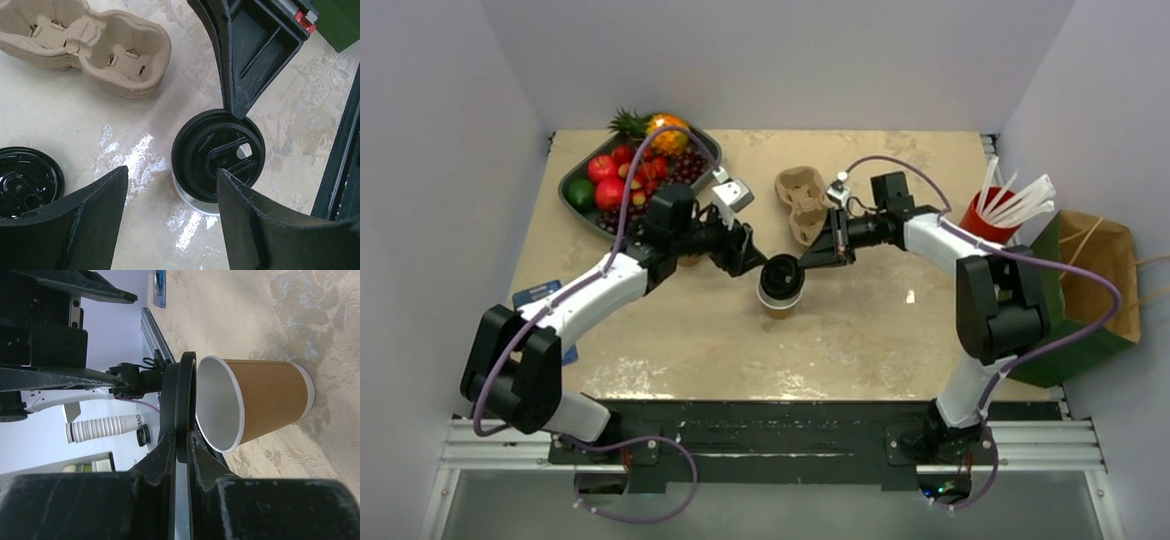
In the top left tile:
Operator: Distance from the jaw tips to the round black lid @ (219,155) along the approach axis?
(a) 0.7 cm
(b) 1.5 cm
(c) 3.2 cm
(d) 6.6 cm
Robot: c
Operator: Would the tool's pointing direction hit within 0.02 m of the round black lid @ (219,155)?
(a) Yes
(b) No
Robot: b
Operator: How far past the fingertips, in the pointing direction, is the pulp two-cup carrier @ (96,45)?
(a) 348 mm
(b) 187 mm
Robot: b
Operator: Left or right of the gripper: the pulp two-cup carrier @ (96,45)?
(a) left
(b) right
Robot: a
